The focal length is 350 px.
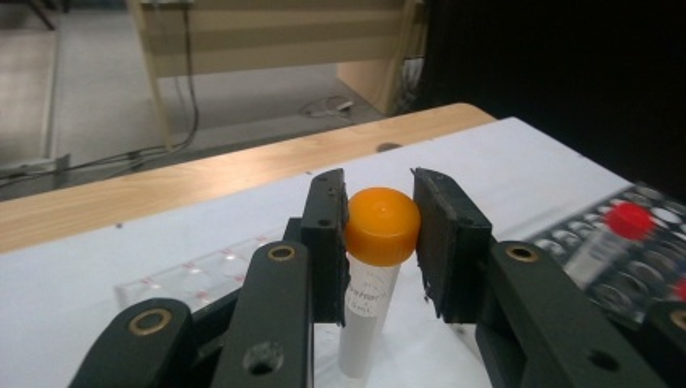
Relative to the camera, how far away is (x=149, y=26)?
1221mm

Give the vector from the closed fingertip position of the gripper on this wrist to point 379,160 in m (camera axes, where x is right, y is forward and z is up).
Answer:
(0.037, 0.340, 0.050)

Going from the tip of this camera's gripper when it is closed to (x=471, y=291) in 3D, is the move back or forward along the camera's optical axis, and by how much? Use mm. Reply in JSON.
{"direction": "back", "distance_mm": 33}

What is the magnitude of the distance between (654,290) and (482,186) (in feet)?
0.701

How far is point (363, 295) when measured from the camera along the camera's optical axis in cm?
11.3

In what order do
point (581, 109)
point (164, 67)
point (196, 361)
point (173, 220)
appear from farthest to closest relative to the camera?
point (164, 67), point (581, 109), point (173, 220), point (196, 361)

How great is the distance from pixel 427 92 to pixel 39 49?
8.138 feet

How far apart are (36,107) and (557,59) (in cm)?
224.9

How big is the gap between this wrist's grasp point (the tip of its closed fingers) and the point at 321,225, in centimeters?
3.8

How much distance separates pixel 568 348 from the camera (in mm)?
49

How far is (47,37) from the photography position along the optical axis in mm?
2400

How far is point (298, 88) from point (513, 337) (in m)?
2.289

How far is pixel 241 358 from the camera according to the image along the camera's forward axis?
4.7 cm

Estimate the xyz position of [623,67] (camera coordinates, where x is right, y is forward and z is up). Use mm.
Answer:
(723, 897, 327)

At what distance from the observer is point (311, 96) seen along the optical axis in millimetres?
2152

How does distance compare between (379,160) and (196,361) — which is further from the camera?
(379,160)

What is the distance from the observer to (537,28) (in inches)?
42.02

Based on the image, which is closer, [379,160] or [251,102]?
[379,160]

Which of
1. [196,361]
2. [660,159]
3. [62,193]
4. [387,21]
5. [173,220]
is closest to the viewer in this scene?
[196,361]

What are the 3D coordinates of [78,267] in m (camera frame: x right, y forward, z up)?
(-0.218, 0.287, -0.061)

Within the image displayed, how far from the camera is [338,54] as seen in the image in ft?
5.545

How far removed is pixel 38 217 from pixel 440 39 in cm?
140.3

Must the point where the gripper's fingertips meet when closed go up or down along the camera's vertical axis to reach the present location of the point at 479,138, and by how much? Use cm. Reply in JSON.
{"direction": "up", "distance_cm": 9.2}

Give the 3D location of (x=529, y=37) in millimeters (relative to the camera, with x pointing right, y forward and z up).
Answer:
(587, 1094, 490)

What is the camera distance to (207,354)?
62 millimetres

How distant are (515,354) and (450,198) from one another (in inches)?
1.43

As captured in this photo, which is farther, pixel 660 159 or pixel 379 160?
pixel 660 159
